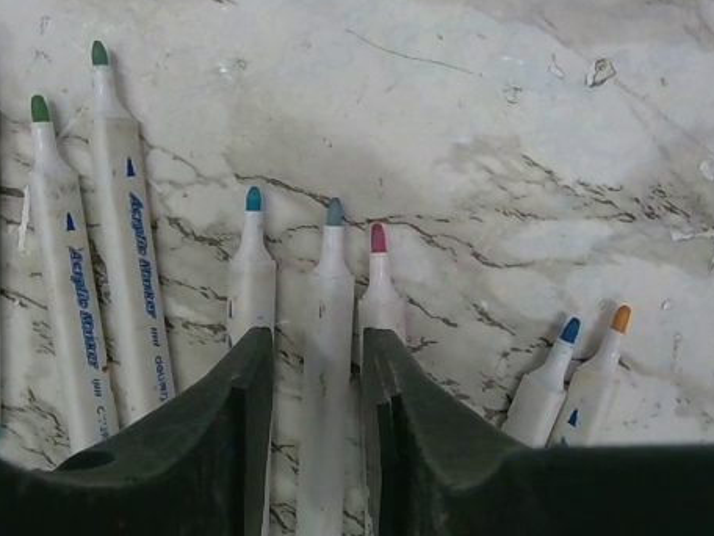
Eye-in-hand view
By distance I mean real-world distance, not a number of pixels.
* **measured distance the spot at pixel <370, 220> to the spot at pixel <481, 290>:** 3.7 cm
* **the spot at pixel <370, 220> depth estimate:** 17.0 cm
* **the spot at pixel <575, 286> z distance from camera:** 17.5 cm
* **point-to-point distance the spot at pixel <210, 336>–the spot at pixel <334, 325>:** 3.5 cm
* **depth at the spot at pixel <481, 290>:** 17.4 cm
* **the spot at pixel <210, 336> depth estimate:** 17.2 cm
